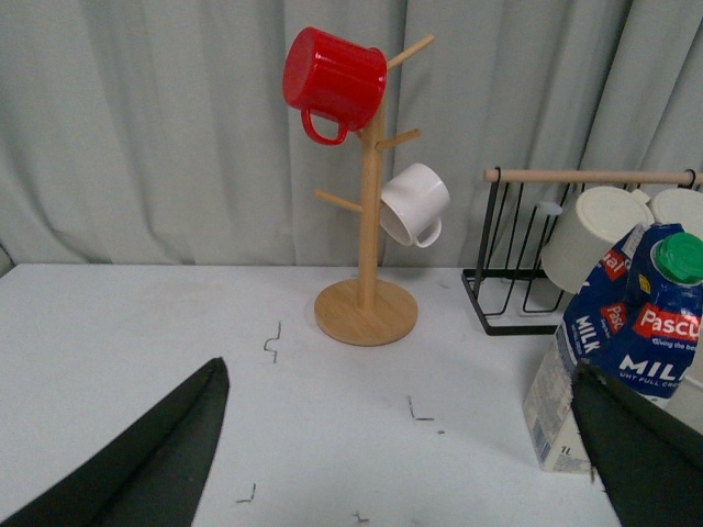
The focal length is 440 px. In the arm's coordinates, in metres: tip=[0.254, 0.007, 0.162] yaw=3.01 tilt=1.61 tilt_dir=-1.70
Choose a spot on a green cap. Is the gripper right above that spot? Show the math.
Green cap: pixel (679, 253)
Spot straight below the gripper: below the image
Offset right in the image ≈ 0.187 m
Offset up in the image ≈ 0.151 m
Image right, in the arm's axes = (cos(yaw), sin(yaw)) = (cos(3.01), sin(3.01)) = (-0.991, 0.131)
Image up, in the arm's axes = (-sin(yaw), cos(yaw)) = (-0.131, -0.991)
Move = offset right × image right + offset up × image up = 0.187 × (-0.991, 0.131) + 0.151 × (-0.131, -0.991) = (-0.205, -0.125) m
Target = tip + move = (0.254, 0.007) + (-0.205, -0.125) = (0.049, -0.118) m
Distance to move = √((-0.205)² + (-0.125)²) = 0.240 m
Lined up (within 0.02 m)? 0.240 ≥ 0.02, so no
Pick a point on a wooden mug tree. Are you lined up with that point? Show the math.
Wooden mug tree: pixel (365, 310)
Spot straight below the gripper: below the image
Offset right in the image ≈ 0.018 m
Offset up in the image ≈ 0.364 m
Image right, in the arm's axes = (cos(yaw), sin(yaw)) = (cos(3.01), sin(3.01)) = (-0.991, 0.131)
Image up, in the arm's axes = (-sin(yaw), cos(yaw)) = (-0.131, -0.991)
Move = offset right × image right + offset up × image up = 0.018 × (-0.991, 0.131) + 0.364 × (-0.131, -0.991) = (-0.066, -0.358) m
Target = tip + move = (0.254, 0.007) + (-0.066, -0.358) = (0.188, -0.351) m
Distance to move = √((-0.066)² + (-0.358)²) = 0.364 m
Lined up (within 0.02 m)? 0.364 ≥ 0.02, so no
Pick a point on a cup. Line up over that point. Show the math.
Cup: pixel (415, 197)
Spot straight below the gripper: below the image
Offset right in the image ≈ 0.065 m
Offset up in the image ≈ 0.370 m
Image right, in the arm's axes = (cos(yaw), sin(yaw)) = (cos(3.01), sin(3.01)) = (-0.991, 0.131)
Image up, in the arm's axes = (-sin(yaw), cos(yaw)) = (-0.131, -0.991)
Move = offset right × image right + offset up × image up = 0.065 × (-0.991, 0.131) + 0.370 × (-0.131, -0.991) = (-0.113, -0.358) m
Target = tip + move = (0.254, 0.007) + (-0.113, -0.358) = (0.141, -0.351) m
Distance to move = √((-0.113)² + (-0.358)²) = 0.375 m
Lined up to begin with (within 0.02 m)? 0.375 ≥ 0.02, so no
